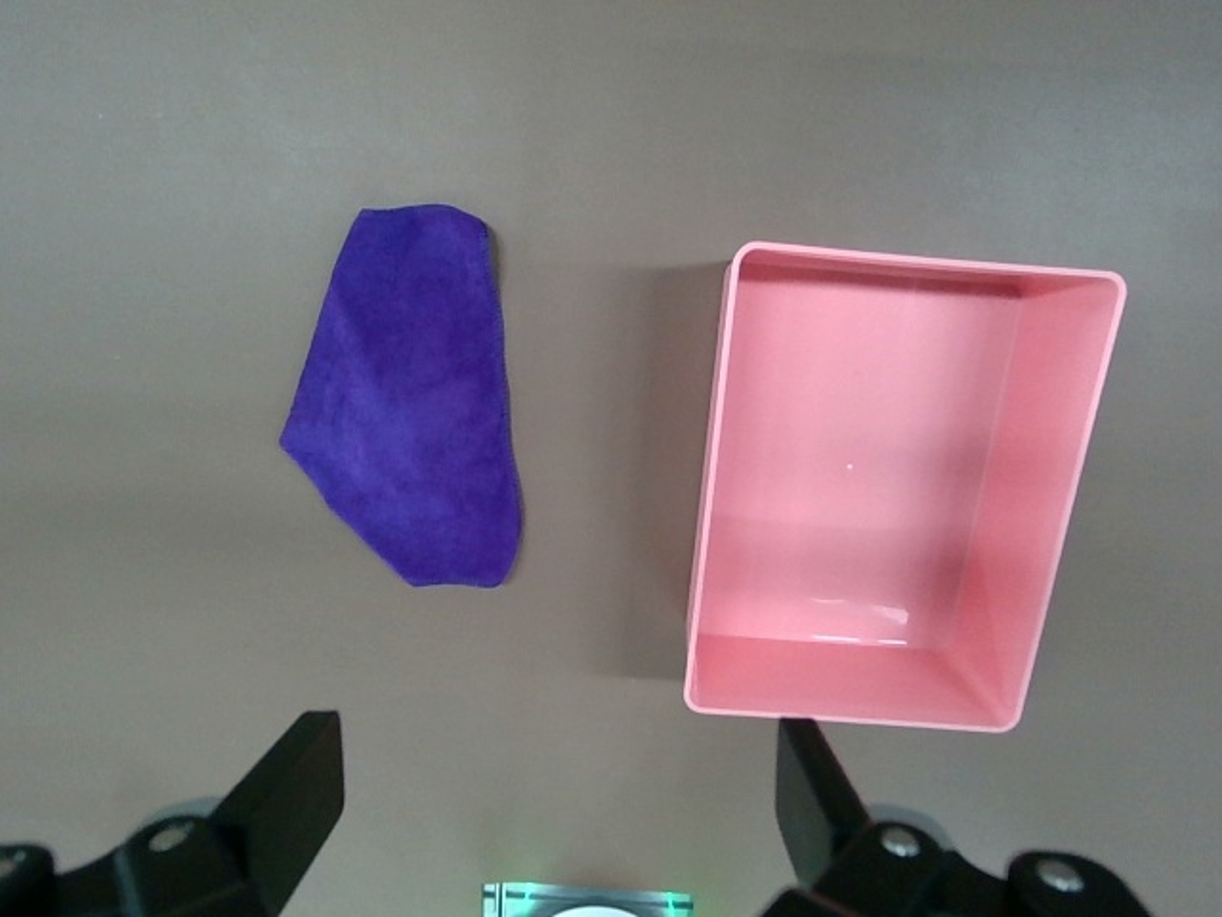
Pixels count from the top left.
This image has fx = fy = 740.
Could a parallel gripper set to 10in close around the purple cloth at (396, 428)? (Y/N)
Y

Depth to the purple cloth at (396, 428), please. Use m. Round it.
Roughly 0.56m.

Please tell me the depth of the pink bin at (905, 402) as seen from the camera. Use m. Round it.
0.56m, roughly.

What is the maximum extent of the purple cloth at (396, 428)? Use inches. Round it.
It measures roughly 11in.

